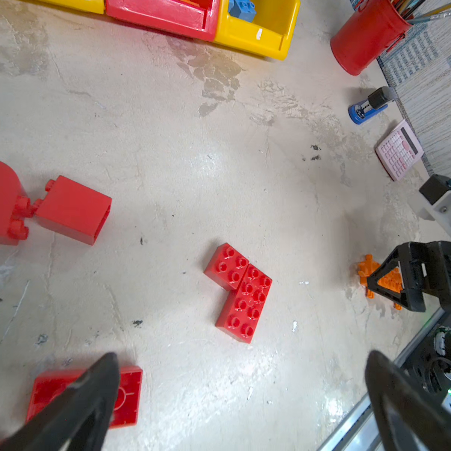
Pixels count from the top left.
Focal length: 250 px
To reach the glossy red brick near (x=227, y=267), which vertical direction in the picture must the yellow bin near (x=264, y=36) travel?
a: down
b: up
a
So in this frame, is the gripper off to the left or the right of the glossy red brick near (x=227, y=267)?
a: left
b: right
b
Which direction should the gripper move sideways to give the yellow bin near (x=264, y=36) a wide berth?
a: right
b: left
b
